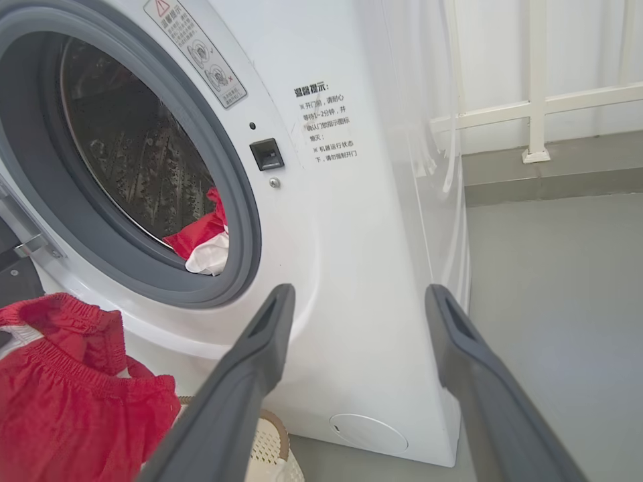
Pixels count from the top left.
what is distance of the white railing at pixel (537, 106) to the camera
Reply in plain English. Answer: Looks like 79.8 cm.
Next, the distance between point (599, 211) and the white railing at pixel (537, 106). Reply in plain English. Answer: Somewhere around 30.8 cm.
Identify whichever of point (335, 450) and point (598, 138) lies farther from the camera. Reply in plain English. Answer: Looks like point (598, 138).
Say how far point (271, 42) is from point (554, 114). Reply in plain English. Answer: Around 95.9 cm.
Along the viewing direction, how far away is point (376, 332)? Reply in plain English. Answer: Roughly 29.7 cm from the viewpoint.
